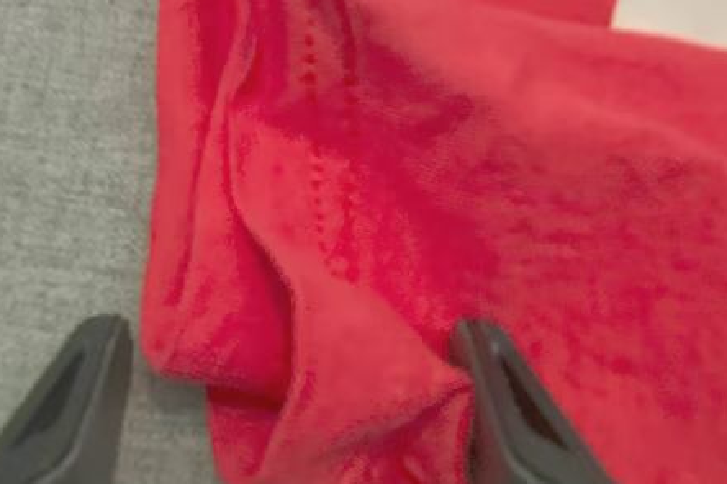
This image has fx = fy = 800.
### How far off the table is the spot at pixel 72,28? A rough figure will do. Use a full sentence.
Measured up from the table, the spot at pixel 72,28 is at 0 in.

